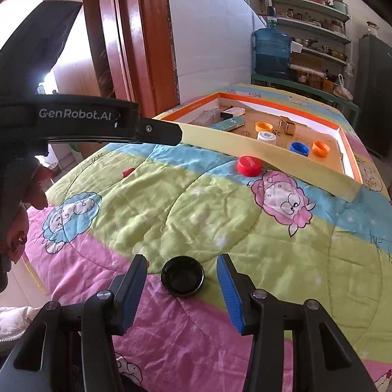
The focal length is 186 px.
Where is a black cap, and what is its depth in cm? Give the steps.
Location: (182, 277)
Edge pixels: (161, 270), (203, 282)
Size in the image = sqrt((203 - 161)^2 + (282 - 270)^2) = 44 px
Real size ≈ 3.1 cm
Distance from the camera = focal length * real size / size in the image = 186 * 3.1 / 44 = 13.1 cm
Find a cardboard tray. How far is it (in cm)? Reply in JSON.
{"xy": [275, 154], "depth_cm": 19.3}
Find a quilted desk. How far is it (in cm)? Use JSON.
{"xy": [215, 223], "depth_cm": 16.4}
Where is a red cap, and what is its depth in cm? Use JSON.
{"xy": [249, 166], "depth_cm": 20.0}
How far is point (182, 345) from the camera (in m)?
0.10
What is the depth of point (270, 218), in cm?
16.2
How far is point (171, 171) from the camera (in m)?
0.22
